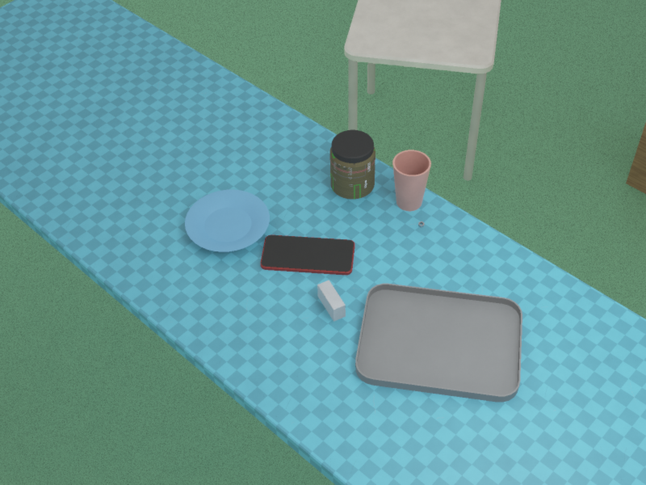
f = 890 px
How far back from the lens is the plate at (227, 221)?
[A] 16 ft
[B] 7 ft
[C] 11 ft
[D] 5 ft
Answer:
D
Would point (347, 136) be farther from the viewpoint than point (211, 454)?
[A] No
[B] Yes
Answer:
A
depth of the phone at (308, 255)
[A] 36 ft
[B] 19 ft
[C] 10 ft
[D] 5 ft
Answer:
D
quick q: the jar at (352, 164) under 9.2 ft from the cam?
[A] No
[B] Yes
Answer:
B
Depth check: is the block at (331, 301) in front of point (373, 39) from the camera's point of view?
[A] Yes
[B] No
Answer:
A
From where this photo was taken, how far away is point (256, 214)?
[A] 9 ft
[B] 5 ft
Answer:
B
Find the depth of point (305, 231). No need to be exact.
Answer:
5 ft
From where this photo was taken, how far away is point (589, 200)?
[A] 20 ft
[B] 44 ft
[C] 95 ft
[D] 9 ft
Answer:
D
